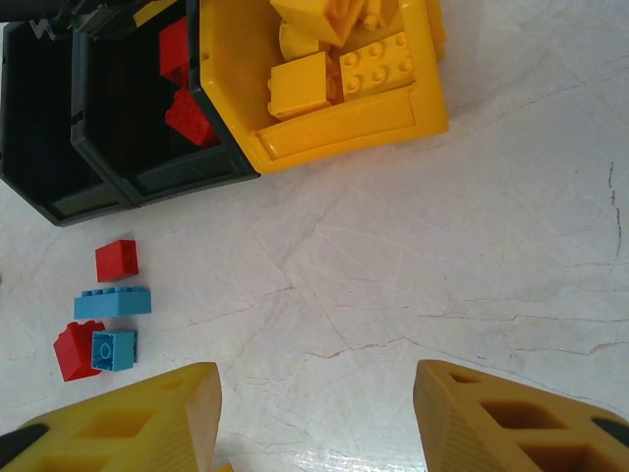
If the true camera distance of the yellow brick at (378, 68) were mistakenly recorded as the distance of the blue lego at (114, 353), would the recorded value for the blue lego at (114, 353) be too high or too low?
too low

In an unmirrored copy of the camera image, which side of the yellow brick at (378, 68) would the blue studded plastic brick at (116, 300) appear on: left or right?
left

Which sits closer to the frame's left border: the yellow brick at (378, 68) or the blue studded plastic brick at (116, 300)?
the blue studded plastic brick

